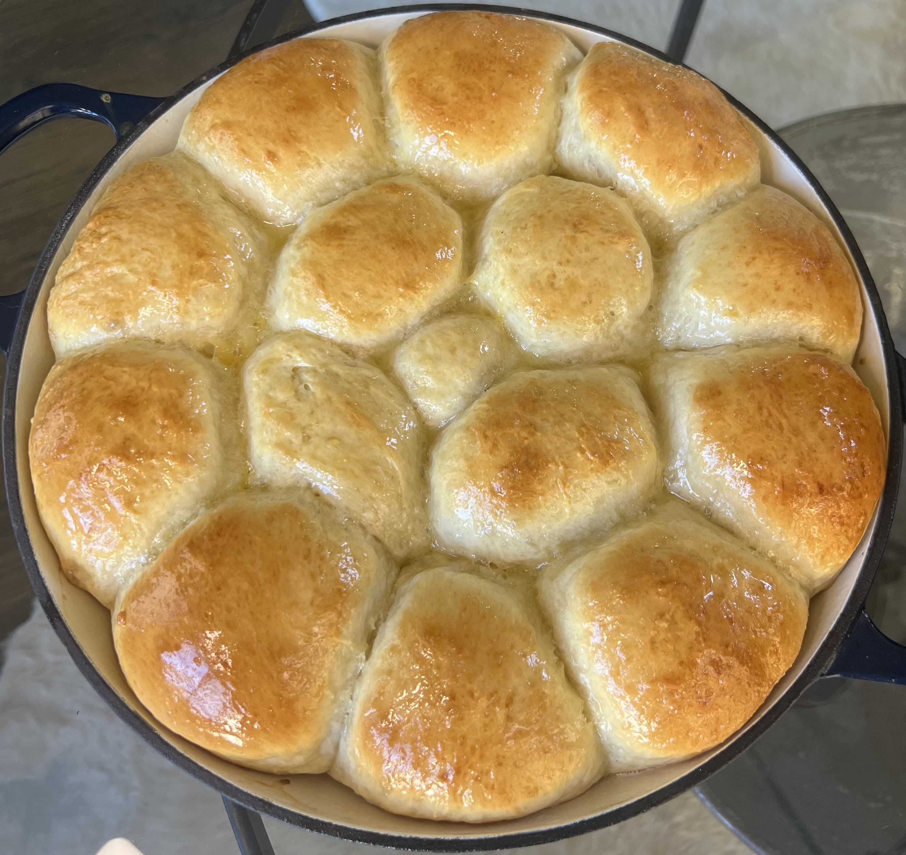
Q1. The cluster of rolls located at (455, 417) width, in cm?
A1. ~28.2 cm

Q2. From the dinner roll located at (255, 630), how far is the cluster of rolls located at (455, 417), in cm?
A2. ~9.8 cm

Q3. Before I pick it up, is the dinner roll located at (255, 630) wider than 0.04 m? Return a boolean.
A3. true

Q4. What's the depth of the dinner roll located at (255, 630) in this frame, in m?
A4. ~0.345 m

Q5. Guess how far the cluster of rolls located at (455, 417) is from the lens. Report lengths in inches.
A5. ~15.0 in

